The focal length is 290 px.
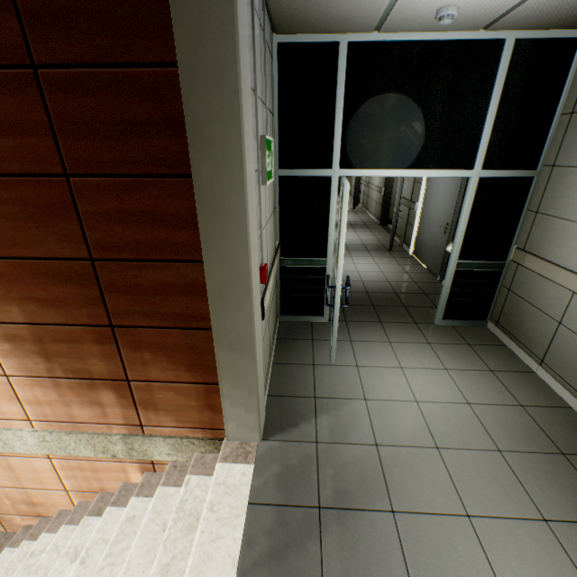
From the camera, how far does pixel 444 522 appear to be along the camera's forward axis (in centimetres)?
192

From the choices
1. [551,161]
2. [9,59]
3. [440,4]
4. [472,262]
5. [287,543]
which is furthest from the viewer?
[472,262]

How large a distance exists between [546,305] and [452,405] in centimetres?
157

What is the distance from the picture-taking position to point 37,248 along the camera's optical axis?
1.84m

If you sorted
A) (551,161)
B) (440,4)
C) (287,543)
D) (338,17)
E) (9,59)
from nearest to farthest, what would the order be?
1. (9,59)
2. (287,543)
3. (440,4)
4. (338,17)
5. (551,161)

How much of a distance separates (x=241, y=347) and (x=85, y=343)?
3.86 feet

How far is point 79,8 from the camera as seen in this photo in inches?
52.1

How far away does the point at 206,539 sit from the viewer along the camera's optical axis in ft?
5.99

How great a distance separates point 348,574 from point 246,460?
971mm

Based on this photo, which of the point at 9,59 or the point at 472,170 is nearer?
the point at 9,59

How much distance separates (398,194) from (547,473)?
5756 mm

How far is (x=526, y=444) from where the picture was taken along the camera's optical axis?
243 cm

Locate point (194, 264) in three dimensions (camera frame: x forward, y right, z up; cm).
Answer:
(183, -60, 15)

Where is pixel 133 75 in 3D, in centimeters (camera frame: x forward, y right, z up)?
(142, -76, 105)

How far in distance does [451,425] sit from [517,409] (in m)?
0.75

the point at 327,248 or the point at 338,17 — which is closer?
the point at 338,17

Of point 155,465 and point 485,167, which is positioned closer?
point 155,465

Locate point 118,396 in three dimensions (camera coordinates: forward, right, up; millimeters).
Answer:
(2346, -1382, -876)

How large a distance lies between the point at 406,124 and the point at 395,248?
4683mm

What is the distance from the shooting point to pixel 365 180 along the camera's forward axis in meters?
12.5

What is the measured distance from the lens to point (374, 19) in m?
2.53

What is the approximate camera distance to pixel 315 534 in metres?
1.86

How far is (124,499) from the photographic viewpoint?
2.69 meters
